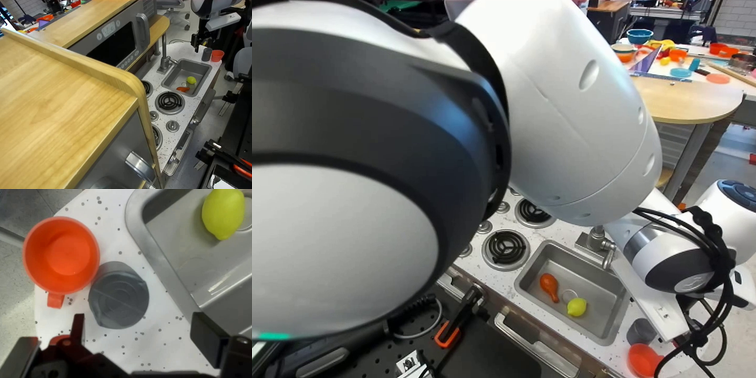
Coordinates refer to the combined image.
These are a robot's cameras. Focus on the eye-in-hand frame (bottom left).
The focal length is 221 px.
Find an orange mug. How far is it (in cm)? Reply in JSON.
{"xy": [65, 254], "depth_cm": 20.5}
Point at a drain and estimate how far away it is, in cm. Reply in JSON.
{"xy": [251, 214], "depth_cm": 25.9}
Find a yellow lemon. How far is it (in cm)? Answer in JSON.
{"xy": [223, 214], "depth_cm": 22.7}
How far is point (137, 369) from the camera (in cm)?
23.6
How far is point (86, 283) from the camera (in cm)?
17.3
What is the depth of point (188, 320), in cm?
21.9
